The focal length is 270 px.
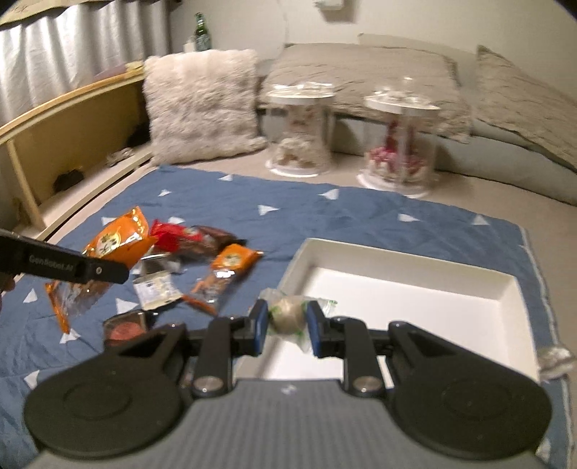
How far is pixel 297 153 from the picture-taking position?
2.201 feet

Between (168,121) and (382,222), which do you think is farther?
(168,121)

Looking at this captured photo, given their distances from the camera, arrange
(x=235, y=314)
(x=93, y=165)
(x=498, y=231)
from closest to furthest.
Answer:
(x=235, y=314) < (x=498, y=231) < (x=93, y=165)

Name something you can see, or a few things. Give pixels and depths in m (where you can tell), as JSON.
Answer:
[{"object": "white tray", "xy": [407, 260], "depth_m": 0.341}, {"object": "round red cake pack", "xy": [124, 326], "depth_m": 0.288}, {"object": "small clear-wrapped round cake", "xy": [286, 314]}]

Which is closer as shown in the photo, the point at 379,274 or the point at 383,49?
the point at 379,274

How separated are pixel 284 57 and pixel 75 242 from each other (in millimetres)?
919

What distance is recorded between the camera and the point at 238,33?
3.093ft

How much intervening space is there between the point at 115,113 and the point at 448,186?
3.827ft

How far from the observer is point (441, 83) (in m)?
0.65

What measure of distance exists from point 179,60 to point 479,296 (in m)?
0.92

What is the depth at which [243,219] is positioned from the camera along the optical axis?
50.8 centimetres

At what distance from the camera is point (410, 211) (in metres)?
0.49

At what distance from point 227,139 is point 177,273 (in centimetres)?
48.9

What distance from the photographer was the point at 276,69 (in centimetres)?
79.2

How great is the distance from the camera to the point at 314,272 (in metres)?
0.39

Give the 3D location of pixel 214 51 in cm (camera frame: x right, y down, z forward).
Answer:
(-23.0, -60.2, 65.2)

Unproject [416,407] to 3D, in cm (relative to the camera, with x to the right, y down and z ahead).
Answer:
(2.8, 3.5, 4.6)

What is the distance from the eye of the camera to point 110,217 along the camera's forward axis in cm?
50.7
